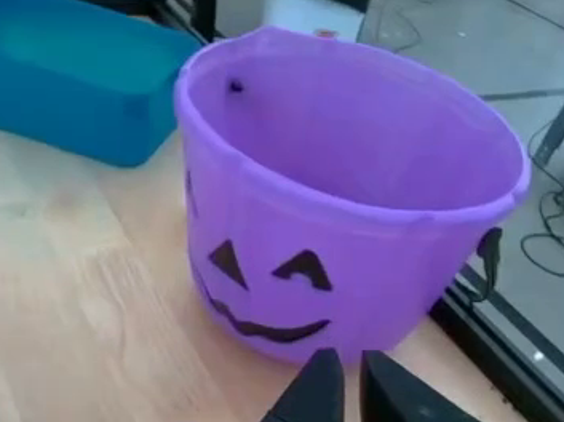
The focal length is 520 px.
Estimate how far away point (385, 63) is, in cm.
31.4
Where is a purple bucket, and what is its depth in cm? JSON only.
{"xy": [341, 216], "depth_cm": 19.6}
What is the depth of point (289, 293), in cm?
23.9
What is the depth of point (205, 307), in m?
0.315
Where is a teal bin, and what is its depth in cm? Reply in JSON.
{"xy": [39, 72], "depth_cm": 35.3}
